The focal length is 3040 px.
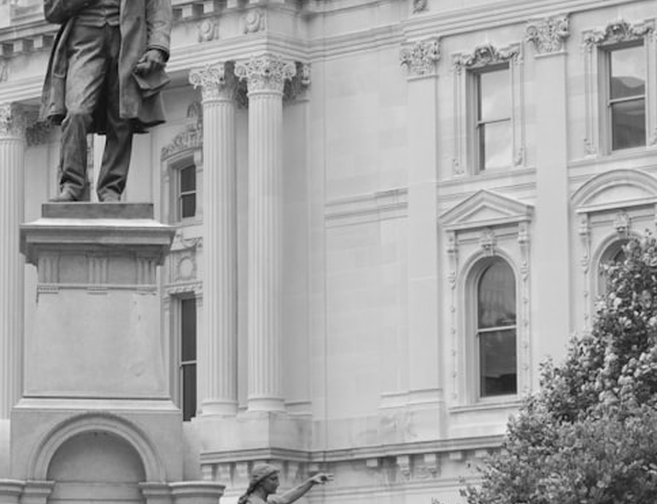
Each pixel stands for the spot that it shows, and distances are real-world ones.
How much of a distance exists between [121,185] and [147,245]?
0.88 m

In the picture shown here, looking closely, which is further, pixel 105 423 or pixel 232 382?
pixel 232 382

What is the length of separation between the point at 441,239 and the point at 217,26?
24.5 feet

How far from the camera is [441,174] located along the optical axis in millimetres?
64464

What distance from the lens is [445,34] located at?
64566 millimetres

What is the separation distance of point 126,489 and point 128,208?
2.45m

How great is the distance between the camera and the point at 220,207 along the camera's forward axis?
2642 inches

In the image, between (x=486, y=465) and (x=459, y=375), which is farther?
(x=459, y=375)

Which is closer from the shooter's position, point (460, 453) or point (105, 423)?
point (105, 423)

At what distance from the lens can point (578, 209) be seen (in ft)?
204

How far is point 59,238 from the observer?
25813 millimetres

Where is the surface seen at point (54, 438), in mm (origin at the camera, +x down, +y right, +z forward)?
(1554, -2285, 25371)

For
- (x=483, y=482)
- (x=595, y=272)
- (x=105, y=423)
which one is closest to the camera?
(x=105, y=423)

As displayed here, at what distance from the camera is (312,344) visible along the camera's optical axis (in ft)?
220

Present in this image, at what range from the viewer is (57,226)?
25.8m

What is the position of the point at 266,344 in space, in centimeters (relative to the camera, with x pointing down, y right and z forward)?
(200, -134, 6610)

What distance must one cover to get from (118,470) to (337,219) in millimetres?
41645

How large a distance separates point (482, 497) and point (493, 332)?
16.2 meters

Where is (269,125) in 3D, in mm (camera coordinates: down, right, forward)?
(-2762, -1292, 66660)

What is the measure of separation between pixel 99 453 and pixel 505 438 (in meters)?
29.3

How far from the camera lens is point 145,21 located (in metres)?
26.6

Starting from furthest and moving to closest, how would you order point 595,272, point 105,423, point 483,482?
point 595,272 → point 483,482 → point 105,423

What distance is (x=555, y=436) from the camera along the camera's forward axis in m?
47.6
